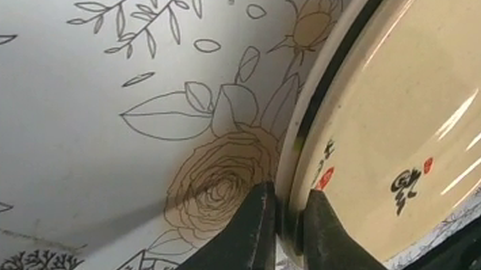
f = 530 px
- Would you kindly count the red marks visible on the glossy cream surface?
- two
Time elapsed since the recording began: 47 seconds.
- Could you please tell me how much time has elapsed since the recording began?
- 47 seconds
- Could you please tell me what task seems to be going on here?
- gripping a plate by its edge
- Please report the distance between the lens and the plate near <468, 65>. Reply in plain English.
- The z-distance from the camera to the plate near <468, 65> is 19.3 centimetres.
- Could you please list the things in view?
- plate, floral-patterned surface, dark gripper fingers
